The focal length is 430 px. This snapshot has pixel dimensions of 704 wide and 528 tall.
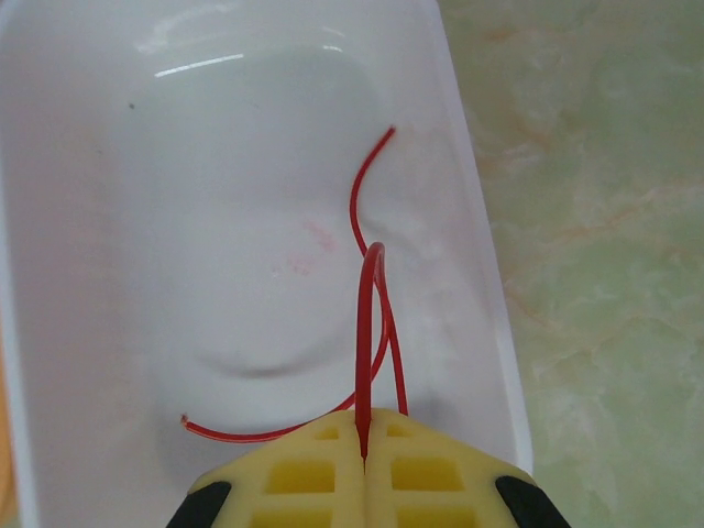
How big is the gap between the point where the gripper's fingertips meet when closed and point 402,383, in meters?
0.11

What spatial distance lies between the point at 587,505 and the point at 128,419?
21.2 cm

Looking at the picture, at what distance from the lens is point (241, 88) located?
0.21m

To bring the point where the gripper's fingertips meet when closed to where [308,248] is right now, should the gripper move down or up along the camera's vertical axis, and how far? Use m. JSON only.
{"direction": "up", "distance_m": 0.044}

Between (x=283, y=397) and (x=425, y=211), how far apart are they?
10.8 centimetres

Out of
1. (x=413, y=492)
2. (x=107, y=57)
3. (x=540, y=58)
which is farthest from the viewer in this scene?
(x=540, y=58)

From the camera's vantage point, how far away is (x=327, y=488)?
0.227 feet

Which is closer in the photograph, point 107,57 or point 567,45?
point 107,57

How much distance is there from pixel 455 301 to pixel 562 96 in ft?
0.42

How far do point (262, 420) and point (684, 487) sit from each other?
201 mm

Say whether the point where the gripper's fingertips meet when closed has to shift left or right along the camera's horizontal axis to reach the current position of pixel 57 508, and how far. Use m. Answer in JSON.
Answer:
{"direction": "left", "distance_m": 0.099}

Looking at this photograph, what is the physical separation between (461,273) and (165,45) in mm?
166

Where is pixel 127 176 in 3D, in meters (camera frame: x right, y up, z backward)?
(-0.108, 0.042, -0.202)

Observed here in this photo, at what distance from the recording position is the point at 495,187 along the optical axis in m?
0.21

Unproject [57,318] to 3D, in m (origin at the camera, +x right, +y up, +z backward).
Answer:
(-0.110, -0.020, -0.157)

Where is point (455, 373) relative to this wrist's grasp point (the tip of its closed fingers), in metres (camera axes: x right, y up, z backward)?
(0.042, -0.010, -0.091)

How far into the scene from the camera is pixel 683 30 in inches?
8.72

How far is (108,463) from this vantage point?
16.4cm

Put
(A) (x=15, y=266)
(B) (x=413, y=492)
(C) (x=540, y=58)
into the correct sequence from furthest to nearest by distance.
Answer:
1. (C) (x=540, y=58)
2. (A) (x=15, y=266)
3. (B) (x=413, y=492)

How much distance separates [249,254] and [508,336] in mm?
122

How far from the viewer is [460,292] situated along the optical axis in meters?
0.17

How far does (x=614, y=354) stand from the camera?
8.09 inches

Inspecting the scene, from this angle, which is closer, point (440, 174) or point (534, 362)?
point (440, 174)

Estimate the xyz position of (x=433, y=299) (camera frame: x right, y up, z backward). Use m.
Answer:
(0.036, -0.016, -0.197)

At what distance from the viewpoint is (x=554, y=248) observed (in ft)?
0.69

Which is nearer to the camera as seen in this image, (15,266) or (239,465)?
(239,465)

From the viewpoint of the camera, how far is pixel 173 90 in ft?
0.68
